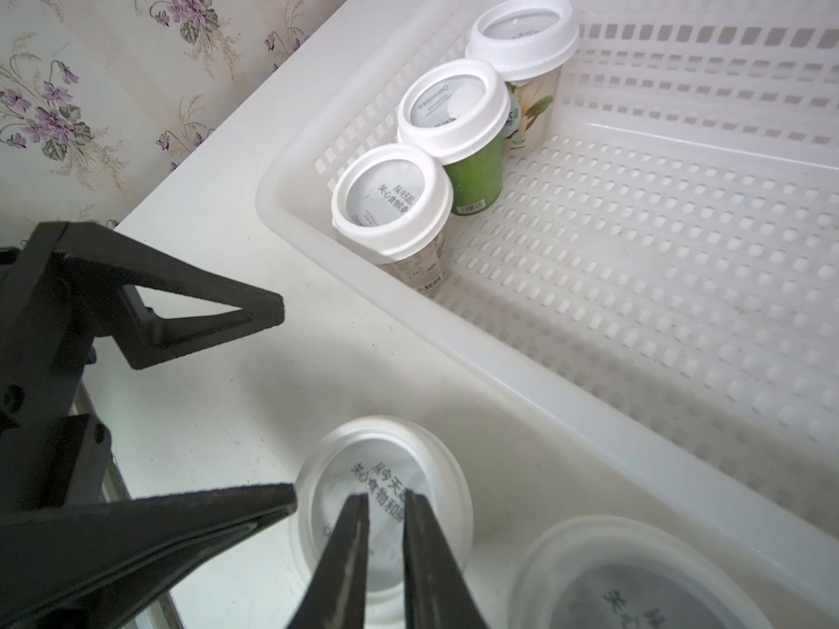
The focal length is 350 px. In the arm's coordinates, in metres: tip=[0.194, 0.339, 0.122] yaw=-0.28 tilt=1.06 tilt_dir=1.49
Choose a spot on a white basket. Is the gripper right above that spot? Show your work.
White basket: at (666, 265)
Spot straight below the gripper: (453, 531)
Gap right in the picture ≈ 0.144 m
Gap up in the picture ≈ 0.129 m
Picture right, in the arm's axes = (cos(yaw), sin(yaw)) = (cos(-0.28), sin(-0.28)) = (0.961, -0.276)
Picture up, in the arm's axes = (-sin(yaw), cos(yaw)) = (0.276, 0.961)
Move = gap right × picture right + gap up × picture up = 0.144 × (0.961, -0.276) + 0.129 × (0.276, 0.961) = (0.174, 0.084) m
Target = tip + move = (0.194, 0.339) + (0.174, 0.084) = (0.368, 0.423) m
Length of the move = √(0.174² + 0.084²) = 0.193 m
Lined up (within 0.02 m)? 0.193 ≥ 0.02, so no
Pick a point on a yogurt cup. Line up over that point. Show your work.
Yogurt cup: at (523, 35)
Spot straight below the gripper: (453, 531)
Gap right in the picture ≈ 0.092 m
Gap up in the picture ≈ 0.268 m
Picture right, in the arm's axes = (cos(yaw), sin(yaw)) = (cos(-0.28), sin(-0.28)) = (0.961, -0.276)
Picture up, in the arm's axes = (-sin(yaw), cos(yaw)) = (0.276, 0.961)
Move = gap right × picture right + gap up × picture up = 0.092 × (0.961, -0.276) + 0.268 × (0.276, 0.961) = (0.162, 0.232) m
Target = tip + move = (0.194, 0.339) + (0.162, 0.232) = (0.356, 0.571) m
Length of the move = √(0.162² + 0.232²) = 0.283 m
Lined up to begin with (within 0.02 m)? 0.283 ≥ 0.02, so no
